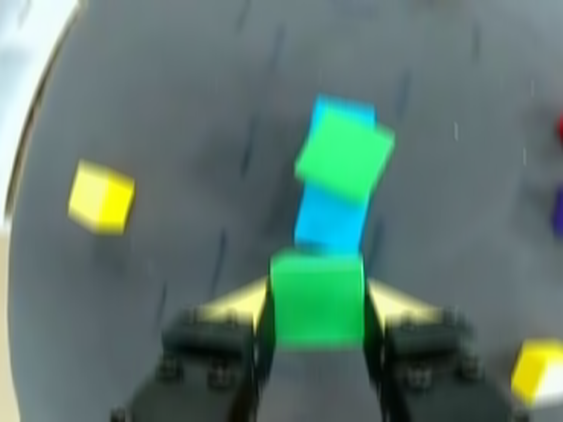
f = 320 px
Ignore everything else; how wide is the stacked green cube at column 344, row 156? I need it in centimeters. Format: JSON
{"result_cm": 3.0}
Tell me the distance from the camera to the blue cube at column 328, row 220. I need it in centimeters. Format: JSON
{"result_cm": 14.7}
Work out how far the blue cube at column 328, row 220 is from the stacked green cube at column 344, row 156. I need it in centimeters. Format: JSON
{"result_cm": 3.8}
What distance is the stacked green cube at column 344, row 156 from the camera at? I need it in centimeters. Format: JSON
{"result_cm": 12.2}
